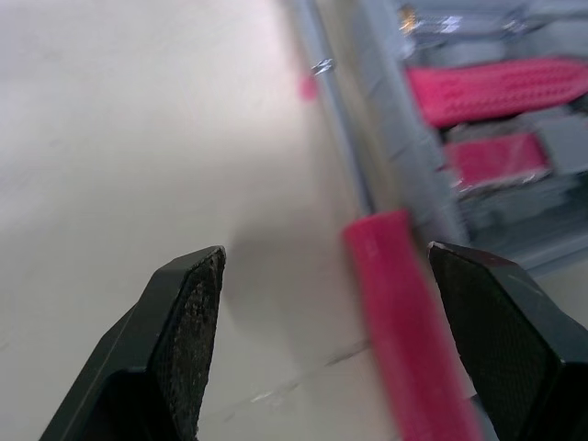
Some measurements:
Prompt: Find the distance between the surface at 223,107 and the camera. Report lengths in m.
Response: 0.113 metres.

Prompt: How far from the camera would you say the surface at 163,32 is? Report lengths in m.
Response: 0.112 metres.

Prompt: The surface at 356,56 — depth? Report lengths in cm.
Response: 12.4 centimetres.

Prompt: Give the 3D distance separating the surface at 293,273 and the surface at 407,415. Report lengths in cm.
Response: 5.1 centimetres.

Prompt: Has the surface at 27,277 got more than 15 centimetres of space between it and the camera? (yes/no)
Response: No.

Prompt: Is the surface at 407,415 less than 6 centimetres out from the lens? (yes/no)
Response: No.

